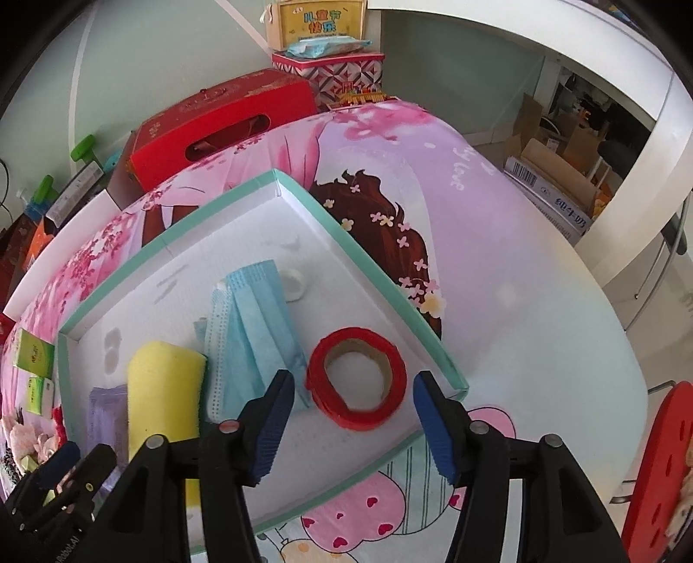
Q1. How far does the red tape roll at (x=352, y=339) lie from the point of view of this shot?
A1. 15.0 centimetres

Q2. the red tape roll at (x=352, y=339) broader than 4 centimetres
(Y/N)
A2. Y

Q3. Can you tell me which is farther away, the light blue face mask at (x=251, y=341) or the cartoon-print bedspread at (x=379, y=165)?
A3. The cartoon-print bedspread

